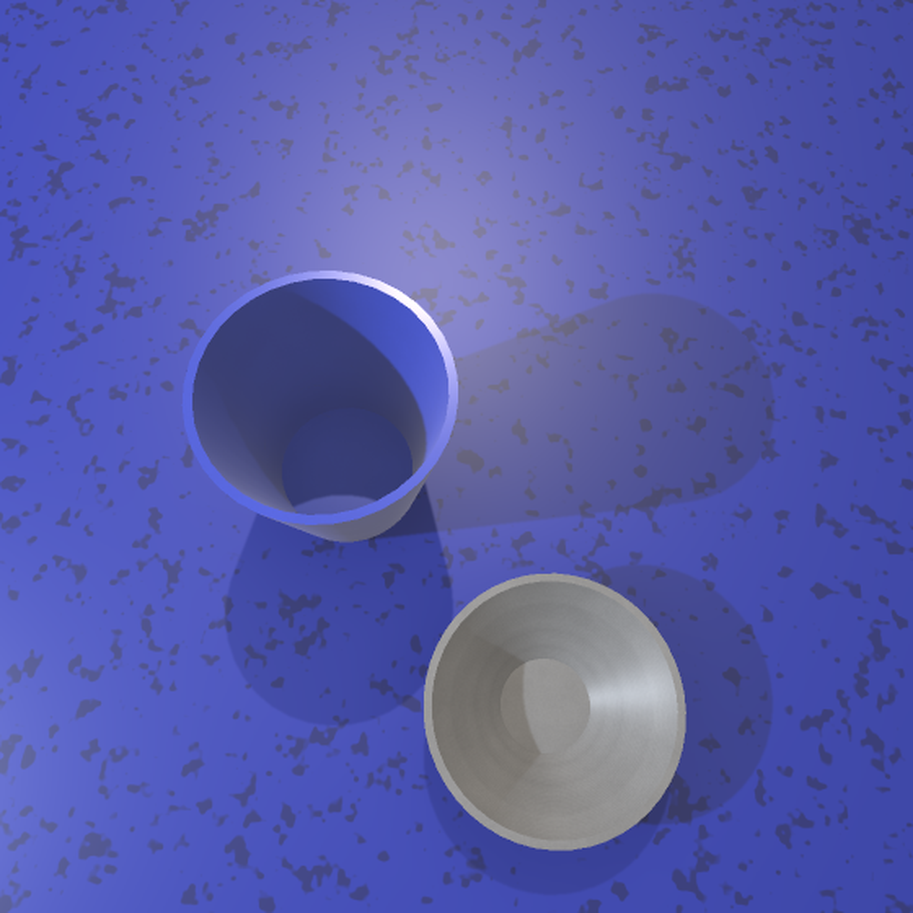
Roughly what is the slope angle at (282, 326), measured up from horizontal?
About 81°
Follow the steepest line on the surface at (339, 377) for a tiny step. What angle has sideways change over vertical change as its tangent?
About 9°
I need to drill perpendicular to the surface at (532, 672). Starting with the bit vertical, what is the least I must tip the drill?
About 0°
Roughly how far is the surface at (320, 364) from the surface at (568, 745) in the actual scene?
About 172 mm
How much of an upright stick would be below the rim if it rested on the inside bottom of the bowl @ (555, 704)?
About 24 mm
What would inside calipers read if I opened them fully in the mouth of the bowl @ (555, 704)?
About 87 mm
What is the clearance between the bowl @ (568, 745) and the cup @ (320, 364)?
About 41 mm
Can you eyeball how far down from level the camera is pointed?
About 72°
